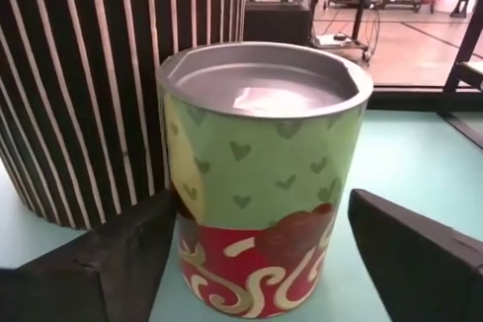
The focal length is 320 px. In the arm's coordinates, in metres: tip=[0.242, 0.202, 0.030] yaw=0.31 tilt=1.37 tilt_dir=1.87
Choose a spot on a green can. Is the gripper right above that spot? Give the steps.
Green can: pixel (245, 239)
Going straight down, the gripper lands at: (251, 275)
Error right in the picture ≈ -0.007 m
Error up in the picture ≈ -0.022 m, ignoring height (the point only appears above the landing spot because of the viewpoint)
Picture right, in the arm's axes = (cos(yaw), sin(yaw)) = (cos(0.31), sin(0.31)) = (0.952, 0.305)
Picture up, in the arm's axes = (-sin(yaw), cos(yaw)) = (-0.305, 0.952)
Move = error right · picture right + error up · picture up = -0.007 · (0.952, 0.305) + (-0.022) · (-0.305, 0.952) = (0.000, -0.023) m
New position = tip + move = (0.242, 0.202) + (0.000, -0.023) = (0.242, 0.179) m
Distance to move = √(0.000² + (-0.023)²) = 0.023 m
Lined up (within 0.02 m)? 0.023 ≥ 0.02, so no
